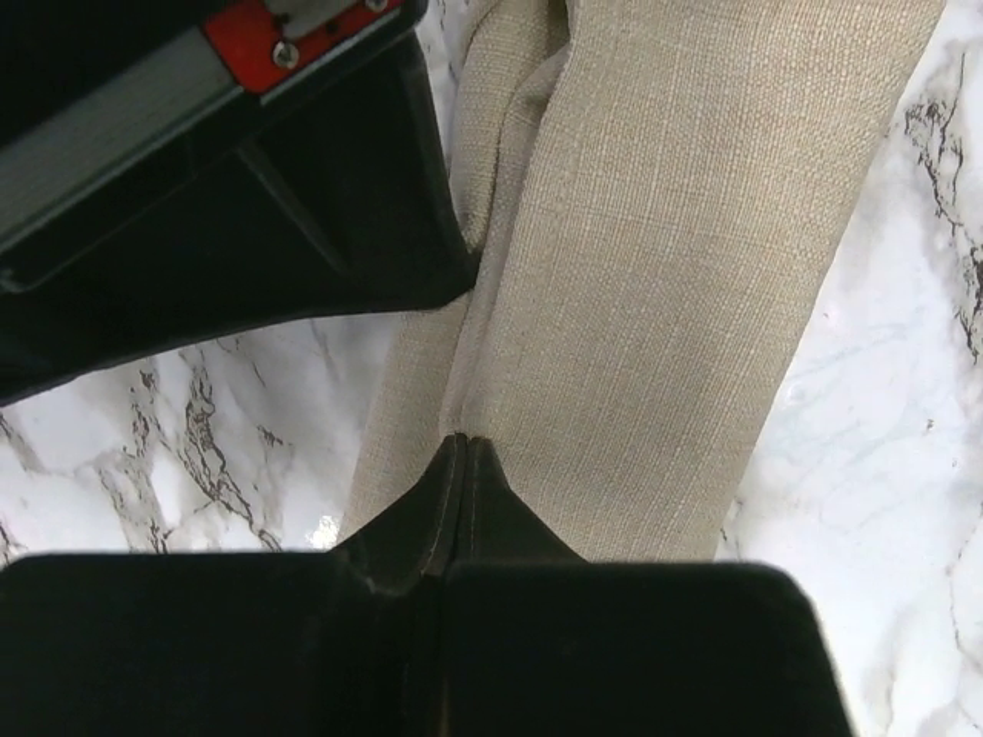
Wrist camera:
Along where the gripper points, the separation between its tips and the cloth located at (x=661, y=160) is 4.3 cm.
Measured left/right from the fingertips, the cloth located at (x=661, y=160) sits 4.4 cm to the right.
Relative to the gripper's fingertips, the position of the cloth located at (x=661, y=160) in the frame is higher.
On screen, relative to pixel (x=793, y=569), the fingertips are higher.
